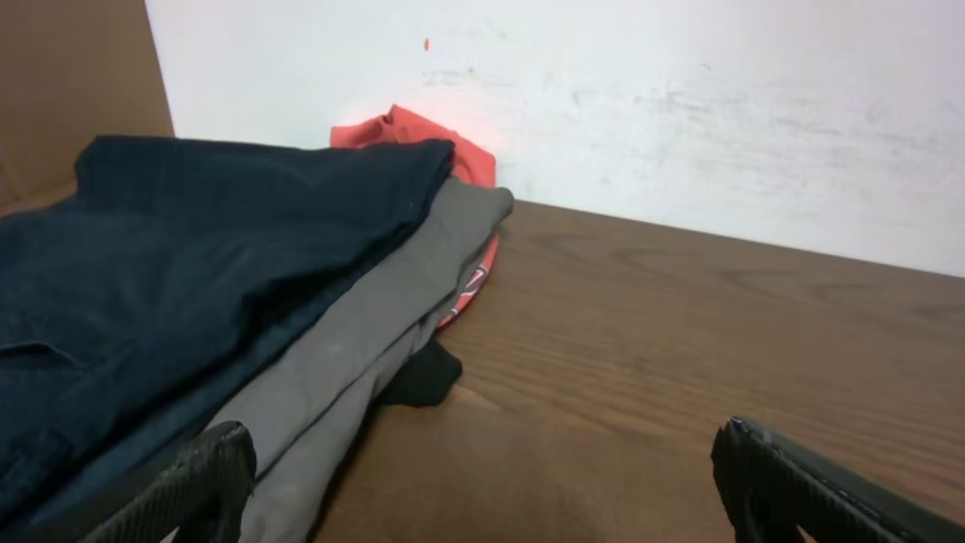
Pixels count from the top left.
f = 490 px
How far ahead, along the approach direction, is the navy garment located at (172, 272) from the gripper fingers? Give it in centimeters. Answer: 21.0cm.
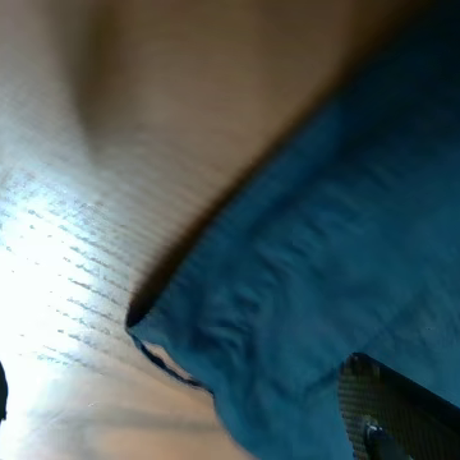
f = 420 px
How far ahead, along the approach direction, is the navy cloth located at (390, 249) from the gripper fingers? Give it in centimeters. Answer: 7.4cm.
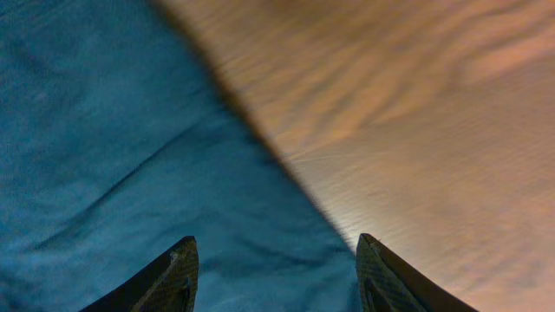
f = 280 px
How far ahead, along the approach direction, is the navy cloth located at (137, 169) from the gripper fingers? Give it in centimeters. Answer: 13.5cm.
